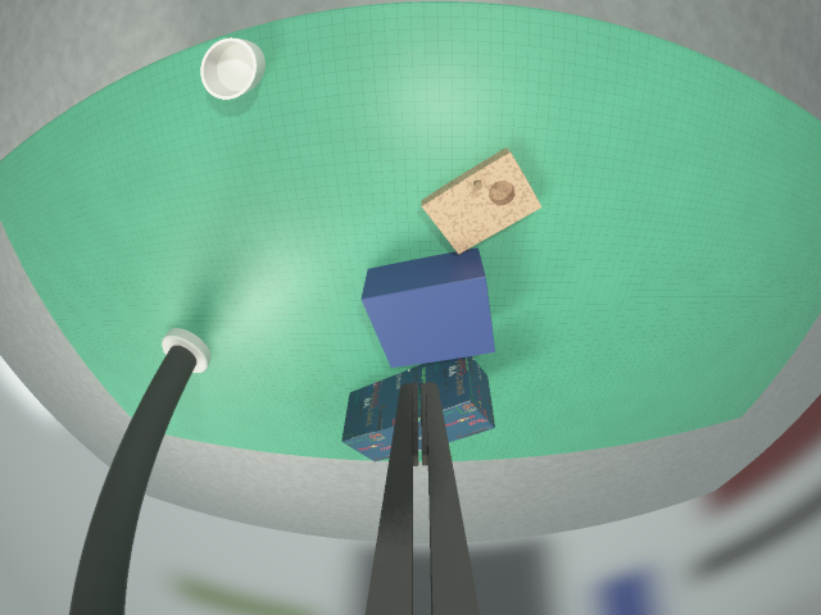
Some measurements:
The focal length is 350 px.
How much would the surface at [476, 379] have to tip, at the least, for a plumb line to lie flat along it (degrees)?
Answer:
0°
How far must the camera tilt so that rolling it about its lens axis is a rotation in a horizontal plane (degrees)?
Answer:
40°
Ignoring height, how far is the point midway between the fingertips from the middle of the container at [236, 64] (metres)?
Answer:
0.199 m
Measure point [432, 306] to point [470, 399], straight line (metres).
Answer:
0.132 m
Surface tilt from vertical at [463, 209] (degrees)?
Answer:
90°
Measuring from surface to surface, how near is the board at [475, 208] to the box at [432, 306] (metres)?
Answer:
0.006 m
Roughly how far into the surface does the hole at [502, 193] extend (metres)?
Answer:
0.015 m
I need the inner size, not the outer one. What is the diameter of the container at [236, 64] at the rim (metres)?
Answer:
0.053 m
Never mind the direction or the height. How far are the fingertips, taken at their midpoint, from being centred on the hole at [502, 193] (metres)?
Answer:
0.084 m
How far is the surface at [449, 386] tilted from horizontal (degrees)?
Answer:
90°
